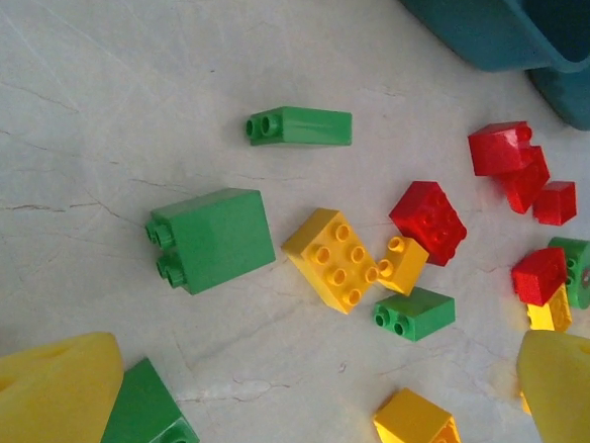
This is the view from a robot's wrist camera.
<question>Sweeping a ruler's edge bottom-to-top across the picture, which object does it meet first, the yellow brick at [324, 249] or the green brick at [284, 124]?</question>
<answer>The yellow brick</answer>
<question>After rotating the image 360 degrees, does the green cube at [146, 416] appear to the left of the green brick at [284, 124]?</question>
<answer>Yes</answer>
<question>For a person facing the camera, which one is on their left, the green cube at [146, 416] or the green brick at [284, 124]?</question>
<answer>The green brick</answer>
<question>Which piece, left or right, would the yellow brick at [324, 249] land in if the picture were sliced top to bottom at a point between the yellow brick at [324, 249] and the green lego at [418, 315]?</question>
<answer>Left</answer>
